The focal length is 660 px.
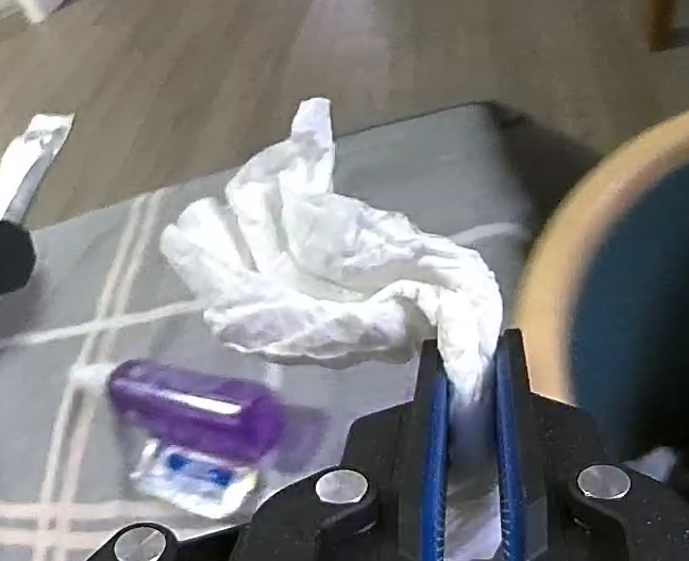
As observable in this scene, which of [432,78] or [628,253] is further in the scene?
[432,78]

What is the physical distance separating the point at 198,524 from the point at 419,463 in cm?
20.3

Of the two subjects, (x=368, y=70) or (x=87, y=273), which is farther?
(x=368, y=70)

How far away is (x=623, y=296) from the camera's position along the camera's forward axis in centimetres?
27.4

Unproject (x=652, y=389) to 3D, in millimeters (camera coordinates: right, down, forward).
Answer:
(171, 66, 339)

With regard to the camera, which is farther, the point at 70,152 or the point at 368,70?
the point at 70,152

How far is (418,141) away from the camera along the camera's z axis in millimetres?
368

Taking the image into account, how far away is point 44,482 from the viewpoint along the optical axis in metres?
0.306

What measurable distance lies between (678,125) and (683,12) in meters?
0.657

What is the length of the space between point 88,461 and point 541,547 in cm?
28.5

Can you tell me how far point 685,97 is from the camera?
650 millimetres

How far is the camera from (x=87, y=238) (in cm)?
42.8

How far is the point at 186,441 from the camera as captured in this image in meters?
0.275

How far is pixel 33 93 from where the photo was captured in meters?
1.412

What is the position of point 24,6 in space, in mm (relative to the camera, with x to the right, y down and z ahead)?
(-1100, -839, 1851)

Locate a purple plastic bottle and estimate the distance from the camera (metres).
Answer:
[197, 398], 0.268 metres

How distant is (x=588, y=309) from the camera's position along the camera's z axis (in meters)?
0.246

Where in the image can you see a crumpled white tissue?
[336,259]

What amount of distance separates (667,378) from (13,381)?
0.389 meters
